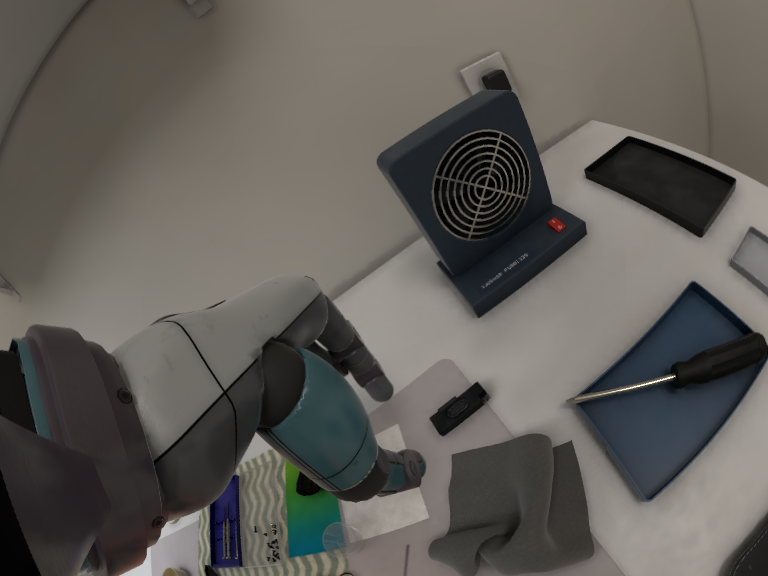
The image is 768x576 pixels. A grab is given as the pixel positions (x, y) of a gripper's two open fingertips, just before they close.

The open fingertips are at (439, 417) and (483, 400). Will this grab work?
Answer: No

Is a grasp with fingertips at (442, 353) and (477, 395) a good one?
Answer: No

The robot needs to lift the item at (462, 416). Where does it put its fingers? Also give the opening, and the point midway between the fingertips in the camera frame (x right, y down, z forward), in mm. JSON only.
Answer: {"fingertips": [[449, 393], [473, 426]], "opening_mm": 45, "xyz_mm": [72, 114, 268]}

